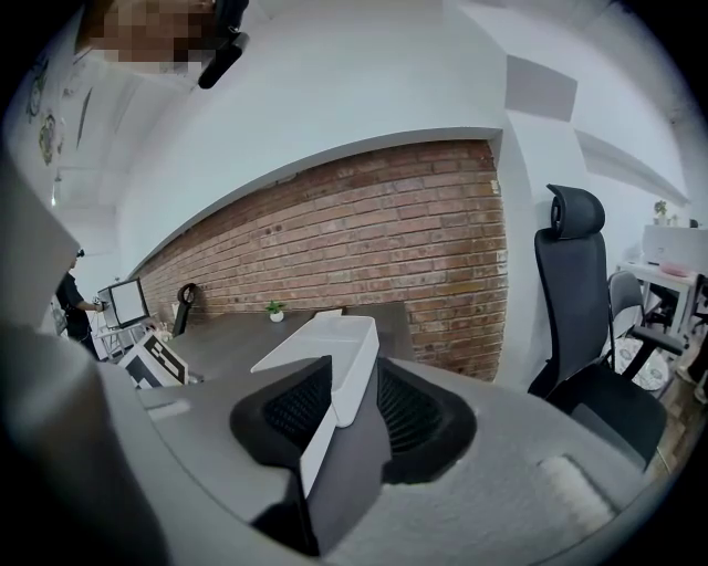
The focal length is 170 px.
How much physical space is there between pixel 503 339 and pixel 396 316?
0.613 m

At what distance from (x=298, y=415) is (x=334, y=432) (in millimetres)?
223

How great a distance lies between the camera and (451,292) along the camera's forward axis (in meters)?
0.673

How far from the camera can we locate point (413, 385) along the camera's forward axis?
0.232 feet

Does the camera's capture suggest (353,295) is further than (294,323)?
Yes

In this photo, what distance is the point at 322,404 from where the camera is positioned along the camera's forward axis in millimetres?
93

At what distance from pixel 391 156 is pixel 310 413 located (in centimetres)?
81.4

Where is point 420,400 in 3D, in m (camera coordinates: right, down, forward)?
(0.031, 0.056, 0.064)

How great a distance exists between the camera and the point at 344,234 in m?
0.721

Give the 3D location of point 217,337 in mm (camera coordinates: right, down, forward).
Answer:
(-626, 272, 617)

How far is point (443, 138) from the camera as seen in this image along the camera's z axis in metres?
0.495

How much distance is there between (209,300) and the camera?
102.6cm

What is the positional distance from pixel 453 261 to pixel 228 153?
3.935 feet

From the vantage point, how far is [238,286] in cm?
92.2

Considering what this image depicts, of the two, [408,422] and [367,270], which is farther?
[367,270]

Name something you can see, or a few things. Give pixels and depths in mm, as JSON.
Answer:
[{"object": "box", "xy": [353, 377], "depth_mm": 252}]

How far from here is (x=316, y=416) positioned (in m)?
0.086

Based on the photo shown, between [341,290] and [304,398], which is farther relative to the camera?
[341,290]
